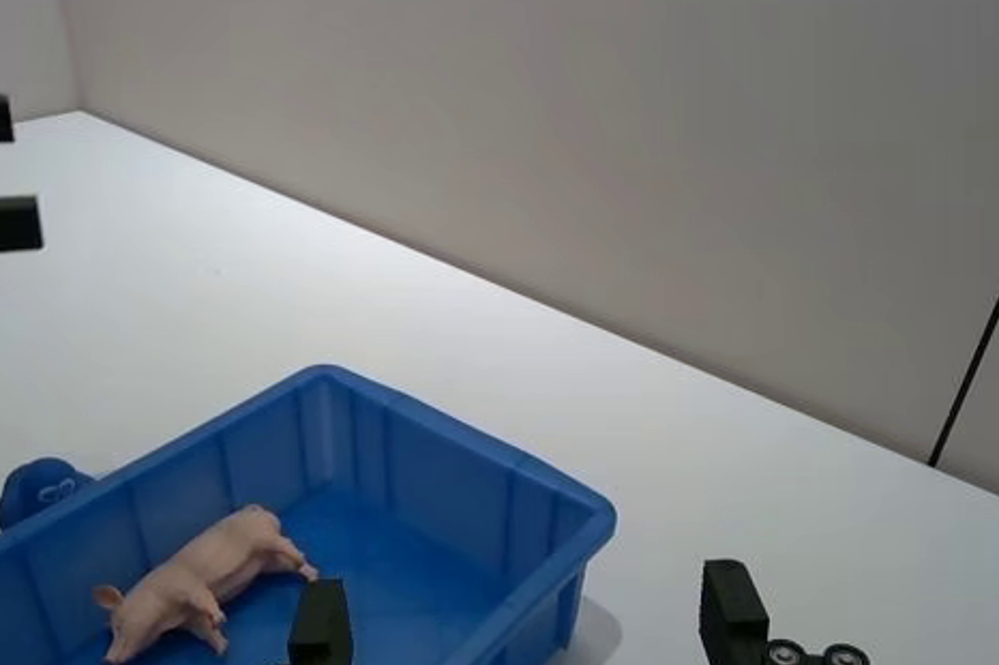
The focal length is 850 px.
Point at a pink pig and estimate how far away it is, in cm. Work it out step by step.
Location: (215, 565)
Edges: (176, 553), (227, 648)
Size in the image = √((227 - 176)² + (648 - 553)²) = 108 px
Actual size ≈ 4.7 cm
Depth = focal length · actual size / size in the image = 850 · 4.7 / 108 = 37.0 cm
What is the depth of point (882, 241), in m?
0.474
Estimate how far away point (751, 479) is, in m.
0.482
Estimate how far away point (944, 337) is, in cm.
47.2
